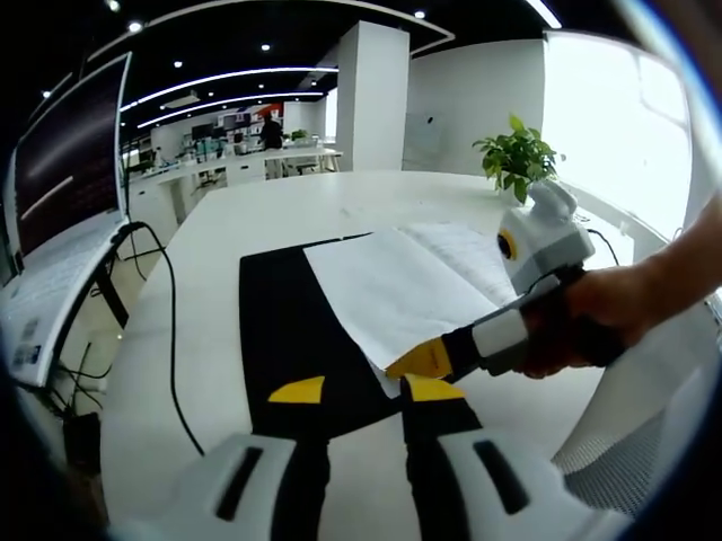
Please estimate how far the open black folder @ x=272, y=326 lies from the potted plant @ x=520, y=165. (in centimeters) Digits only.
94.4
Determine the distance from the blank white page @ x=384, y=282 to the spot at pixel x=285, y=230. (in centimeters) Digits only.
25.9
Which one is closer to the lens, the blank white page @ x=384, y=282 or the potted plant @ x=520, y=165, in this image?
blank white page
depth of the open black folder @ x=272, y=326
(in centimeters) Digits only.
24.8
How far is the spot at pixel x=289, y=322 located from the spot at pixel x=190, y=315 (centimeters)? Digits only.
14.4
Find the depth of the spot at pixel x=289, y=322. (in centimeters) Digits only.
25.3
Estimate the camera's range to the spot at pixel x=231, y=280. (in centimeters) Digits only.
31.7
